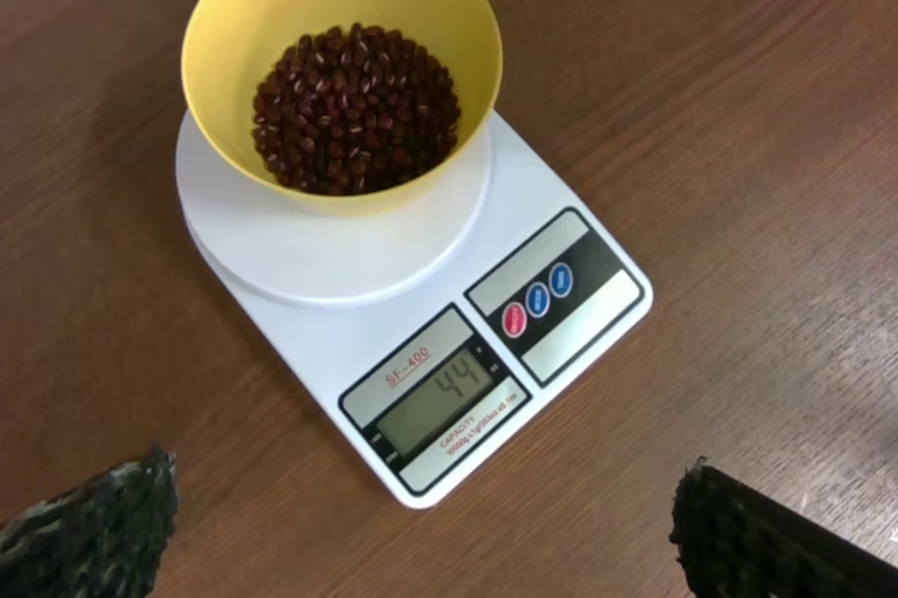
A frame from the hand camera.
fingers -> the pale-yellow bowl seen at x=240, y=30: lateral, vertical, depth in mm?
79 left; 75 up; 175 forward
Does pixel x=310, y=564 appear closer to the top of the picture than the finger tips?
no
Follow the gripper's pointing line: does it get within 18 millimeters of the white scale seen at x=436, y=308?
no
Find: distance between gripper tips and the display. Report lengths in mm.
143
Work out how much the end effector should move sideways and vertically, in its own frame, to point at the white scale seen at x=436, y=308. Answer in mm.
1 right; 38 down
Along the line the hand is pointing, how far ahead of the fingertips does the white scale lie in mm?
146
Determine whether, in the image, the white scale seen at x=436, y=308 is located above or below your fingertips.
above
